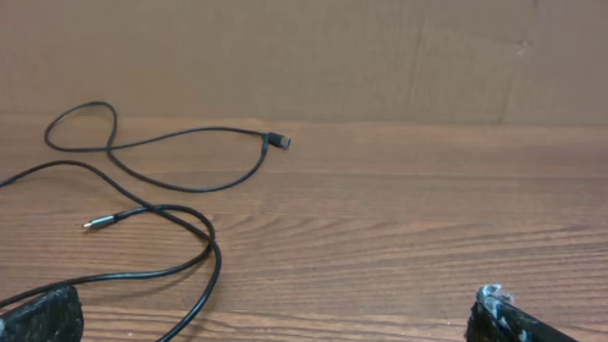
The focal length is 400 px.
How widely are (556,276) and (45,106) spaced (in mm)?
715

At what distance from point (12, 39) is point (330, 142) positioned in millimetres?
499

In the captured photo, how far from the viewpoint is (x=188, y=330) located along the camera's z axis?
0.28 meters

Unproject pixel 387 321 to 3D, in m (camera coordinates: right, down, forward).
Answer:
(0.062, 0.112, 0.298)

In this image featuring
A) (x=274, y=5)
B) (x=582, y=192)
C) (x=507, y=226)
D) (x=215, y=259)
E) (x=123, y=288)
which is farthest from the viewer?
(x=274, y=5)

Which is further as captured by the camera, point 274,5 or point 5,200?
point 274,5

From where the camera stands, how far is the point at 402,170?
494 millimetres

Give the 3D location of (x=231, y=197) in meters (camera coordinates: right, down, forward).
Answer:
(-0.080, 0.029, 0.434)

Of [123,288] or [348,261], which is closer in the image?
[123,288]

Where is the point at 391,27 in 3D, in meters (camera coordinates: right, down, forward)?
(0.121, -0.201, 0.561)

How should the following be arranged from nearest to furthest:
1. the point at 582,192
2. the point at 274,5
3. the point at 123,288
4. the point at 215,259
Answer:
the point at 123,288, the point at 215,259, the point at 582,192, the point at 274,5

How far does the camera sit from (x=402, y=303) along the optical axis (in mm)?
314

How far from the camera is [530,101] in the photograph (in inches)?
24.26

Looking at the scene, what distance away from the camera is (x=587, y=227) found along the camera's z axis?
1.332 feet

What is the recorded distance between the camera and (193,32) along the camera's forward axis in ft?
1.84

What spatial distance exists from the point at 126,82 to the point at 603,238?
63.0 centimetres

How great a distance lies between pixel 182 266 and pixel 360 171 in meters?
0.25

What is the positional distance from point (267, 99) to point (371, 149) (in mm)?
183

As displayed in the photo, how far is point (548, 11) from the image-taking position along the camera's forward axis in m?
0.55

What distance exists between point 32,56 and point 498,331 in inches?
27.71

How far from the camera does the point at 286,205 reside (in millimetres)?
423

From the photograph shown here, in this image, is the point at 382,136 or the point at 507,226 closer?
the point at 507,226

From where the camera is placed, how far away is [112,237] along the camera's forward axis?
1.208 feet
